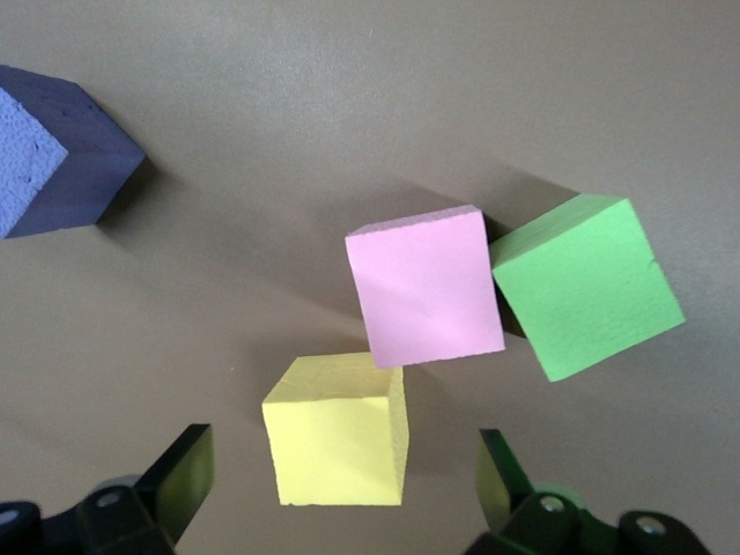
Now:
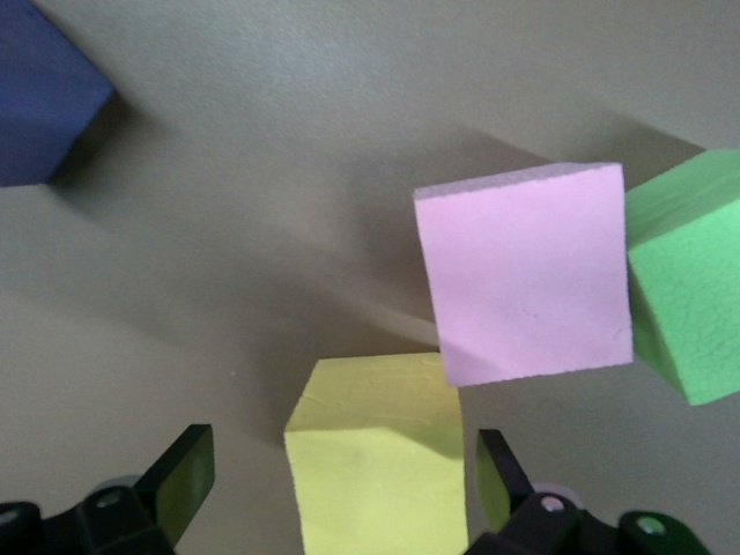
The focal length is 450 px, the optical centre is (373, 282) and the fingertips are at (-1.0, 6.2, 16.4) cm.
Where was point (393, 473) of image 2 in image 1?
[342, 435]
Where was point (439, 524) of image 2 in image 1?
[378, 476]
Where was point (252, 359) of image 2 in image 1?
[246, 356]
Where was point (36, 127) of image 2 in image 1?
[88, 186]
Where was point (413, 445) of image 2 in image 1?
[354, 414]
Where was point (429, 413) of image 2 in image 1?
[367, 390]
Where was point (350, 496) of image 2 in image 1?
[312, 454]
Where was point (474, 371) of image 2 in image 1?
[393, 357]
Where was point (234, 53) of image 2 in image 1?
[231, 129]
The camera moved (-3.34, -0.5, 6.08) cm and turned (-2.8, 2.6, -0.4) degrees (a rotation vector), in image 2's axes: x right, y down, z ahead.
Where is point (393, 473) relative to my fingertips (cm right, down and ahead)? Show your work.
In image 1: (342, 435)
Lens distortion: small
Without the rotation = (342, 435) rotated by (2.8, -2.6, 0.4) degrees = (321, 411)
Shift in x = 321 − 393 = -72 px
Pixels from centre = 321 − 373 = -52 px
Depth = (focal length × move right − pixels from centre × move ahead) ÷ shift = (450 × (-3.34) − (-52) × 6.08) ÷ (-72) = (-1503 − (-316.16)) ÷ (-72) = -1186.84 ÷ (-72) = 16.5 cm
Right of the camera = (x − centre x) × depth ÷ focal length = (393 − 373) × 16.5 ÷ 450 = 0.7 cm
Down from the camera = (y − centre y) × depth ÷ focal length = (473 − 282) × 16.5 ÷ 450 = 7.0 cm
From the fingertips = (right, down, depth) − fingertips = (0.7, 7.0, 16.5) − (-1.0, 6.2, 16.4) = (1.7, 0.8, 0.1) cm
Would closing now pinch that exact spot? yes
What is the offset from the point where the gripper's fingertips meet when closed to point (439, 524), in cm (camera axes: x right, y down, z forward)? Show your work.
In image 1: (378, 476)
Lens distortion: small
Without the rotation = (378, 476) rotated by (2.8, -2.6, 0.4) degrees = (356, 451)
Shift in x = 356 − 439 = -83 px
Pixels from centre = 356 − 373 = -17 px
Depth = (focal length × move right − pixels from centre × move ahead) ÷ shift = (450 × (-3.34) − (-17) × 6.08) ÷ (-83) = (-1503 − (-103.36)) ÷ (-83) = -1399.64 ÷ (-83) = 16.9 cm
Right of the camera = (x − centre x) × depth ÷ focal length = (439 − 373) × 16.9 ÷ 450 = 2.5 cm
Down from the camera = (y − centre y) × depth ÷ focal length = (524 − 282) × 16.9 ÷ 450 = 9.1 cm
From the fingertips = (right, down, depth) − fingertips = (2.5, 9.1, 16.9) − (-1.0, 6.2, 16.4) = (3.5, 2.9, 0.5) cm
Would closing now pinch that exact spot? no
